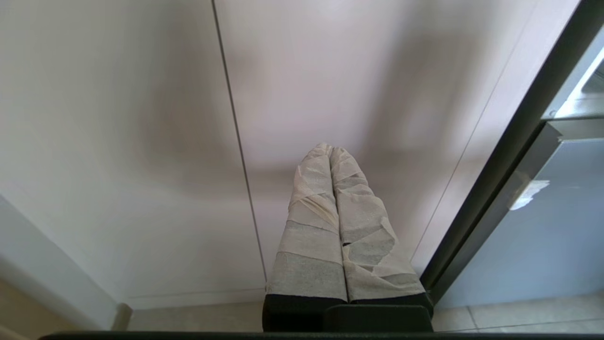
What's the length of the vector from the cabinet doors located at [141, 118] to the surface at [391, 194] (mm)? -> around 539 millimetres
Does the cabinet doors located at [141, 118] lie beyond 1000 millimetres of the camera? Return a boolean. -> false
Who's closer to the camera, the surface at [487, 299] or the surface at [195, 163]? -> the surface at [195, 163]
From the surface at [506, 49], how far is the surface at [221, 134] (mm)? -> around 490 millimetres
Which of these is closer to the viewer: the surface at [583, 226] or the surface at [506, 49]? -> the surface at [506, 49]
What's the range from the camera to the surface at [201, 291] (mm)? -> around 999 millimetres
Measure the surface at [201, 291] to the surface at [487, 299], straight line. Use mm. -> around 974 millimetres
